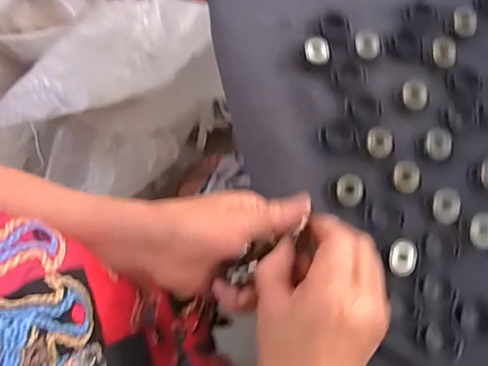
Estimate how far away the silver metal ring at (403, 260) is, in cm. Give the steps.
Edges: (403, 238), (403, 277)
Real span ≈ 3.1 cm
Apparent span = 277 - 238 = 39 px
Focal length ≈ 470 px
Distance = focal length * real span / apparent span = 470 * 3.1 / 39 = 37.4 cm
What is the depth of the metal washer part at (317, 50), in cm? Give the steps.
Edges: (317, 36), (317, 65)
Real span ≈ 2.7 cm
Apparent span = 65 - 36 = 29 px
Distance = focal length * real span / apparent span = 470 * 2.7 / 29 = 43.8 cm
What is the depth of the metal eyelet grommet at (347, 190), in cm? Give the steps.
Edges: (349, 173), (349, 207)
Real span ≈ 2.8 cm
Apparent span = 207 - 173 = 34 px
Distance = focal length * real span / apparent span = 470 * 2.8 / 34 = 38.7 cm
